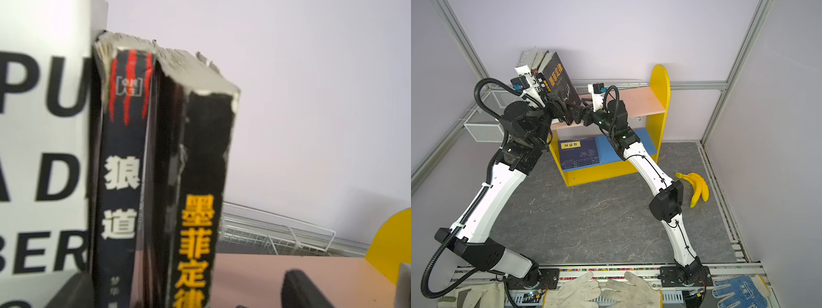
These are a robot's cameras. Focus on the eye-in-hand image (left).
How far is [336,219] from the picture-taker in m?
0.548

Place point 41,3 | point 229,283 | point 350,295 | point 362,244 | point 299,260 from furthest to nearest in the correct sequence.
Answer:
point 362,244 > point 299,260 > point 350,295 > point 229,283 > point 41,3

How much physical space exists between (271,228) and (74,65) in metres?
0.485

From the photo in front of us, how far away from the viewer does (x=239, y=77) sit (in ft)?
1.400

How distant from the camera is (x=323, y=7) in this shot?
0.410 m

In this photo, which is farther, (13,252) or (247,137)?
(247,137)

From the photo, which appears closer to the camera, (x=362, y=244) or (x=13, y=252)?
(x=13, y=252)

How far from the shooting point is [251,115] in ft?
1.481

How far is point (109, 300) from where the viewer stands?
90 mm

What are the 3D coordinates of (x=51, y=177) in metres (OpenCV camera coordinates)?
(-0.039, 0.005, 0.072)

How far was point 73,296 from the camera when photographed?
0.267 ft

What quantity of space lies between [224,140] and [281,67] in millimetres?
399

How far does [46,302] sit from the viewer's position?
3.29 inches

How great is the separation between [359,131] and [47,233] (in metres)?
0.505

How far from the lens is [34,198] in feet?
0.239

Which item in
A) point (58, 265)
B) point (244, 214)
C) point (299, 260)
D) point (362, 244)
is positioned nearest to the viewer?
point (58, 265)

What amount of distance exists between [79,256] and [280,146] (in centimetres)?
42.7

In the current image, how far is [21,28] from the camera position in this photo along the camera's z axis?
0.192ft

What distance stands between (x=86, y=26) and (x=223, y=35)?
366mm

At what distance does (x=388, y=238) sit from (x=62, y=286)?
0.496m

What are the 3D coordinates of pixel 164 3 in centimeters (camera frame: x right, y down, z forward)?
(-5.6, -18.9, 37.3)

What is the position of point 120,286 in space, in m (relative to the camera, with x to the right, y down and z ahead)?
(-0.025, 0.036, 0.089)

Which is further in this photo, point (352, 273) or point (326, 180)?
point (326, 180)
